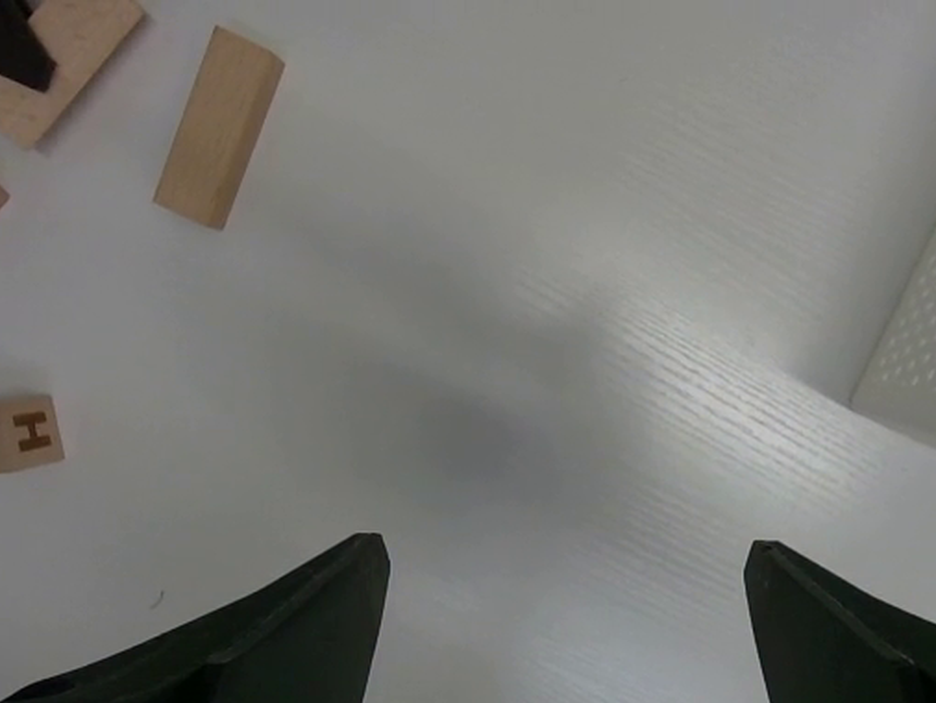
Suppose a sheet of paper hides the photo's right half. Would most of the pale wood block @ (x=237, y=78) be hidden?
No.
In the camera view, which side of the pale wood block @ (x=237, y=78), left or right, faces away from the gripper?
Left.
